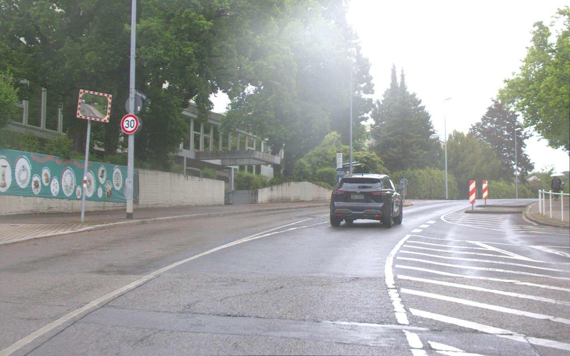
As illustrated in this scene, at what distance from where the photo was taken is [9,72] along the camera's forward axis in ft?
114

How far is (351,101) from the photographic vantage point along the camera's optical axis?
204ft

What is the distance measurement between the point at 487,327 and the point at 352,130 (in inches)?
2378

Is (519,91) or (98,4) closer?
(98,4)

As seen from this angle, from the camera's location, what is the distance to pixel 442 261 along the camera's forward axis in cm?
1735

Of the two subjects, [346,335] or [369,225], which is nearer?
[346,335]

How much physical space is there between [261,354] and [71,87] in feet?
98.2

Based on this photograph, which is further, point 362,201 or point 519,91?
point 519,91

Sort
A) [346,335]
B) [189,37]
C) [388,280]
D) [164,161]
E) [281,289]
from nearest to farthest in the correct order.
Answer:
[346,335], [281,289], [388,280], [189,37], [164,161]

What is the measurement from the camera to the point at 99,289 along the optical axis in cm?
1298

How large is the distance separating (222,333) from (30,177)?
2457 centimetres

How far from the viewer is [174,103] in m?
45.0

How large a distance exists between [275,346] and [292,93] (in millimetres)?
42743

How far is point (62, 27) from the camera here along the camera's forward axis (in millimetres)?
34631

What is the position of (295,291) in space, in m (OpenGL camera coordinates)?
(0.16, -1.44, -12.65)

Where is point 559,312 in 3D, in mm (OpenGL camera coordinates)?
(2910, -1450, -10729)

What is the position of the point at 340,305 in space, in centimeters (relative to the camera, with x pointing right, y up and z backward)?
(64, -143, -1121)

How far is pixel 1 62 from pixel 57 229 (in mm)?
12575

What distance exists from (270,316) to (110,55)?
26656 millimetres

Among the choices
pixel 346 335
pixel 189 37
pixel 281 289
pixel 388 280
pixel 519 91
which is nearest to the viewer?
pixel 346 335

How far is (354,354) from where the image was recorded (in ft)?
26.8

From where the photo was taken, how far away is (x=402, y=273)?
15.0m

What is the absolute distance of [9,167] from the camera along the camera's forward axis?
103 ft
